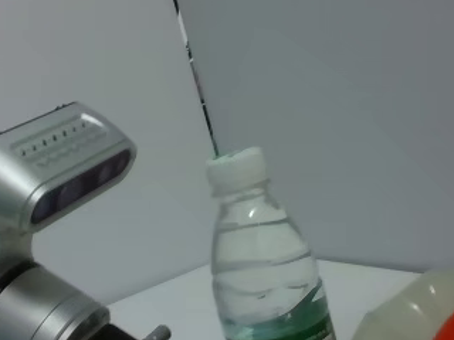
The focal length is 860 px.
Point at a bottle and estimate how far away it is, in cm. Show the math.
Position in the image: (268, 291)
Edge pixels: (223, 326), (326, 300)
Span in pixels = sqrt((326 - 223)^2 + (326 - 300)^2) = 106 px
True span ≈ 5.7 cm
Depth = focal length * true span / span in pixels = 860 * 5.7 / 106 = 46.2 cm
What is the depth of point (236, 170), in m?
0.449
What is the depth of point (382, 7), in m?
0.696
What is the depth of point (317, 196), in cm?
85.4
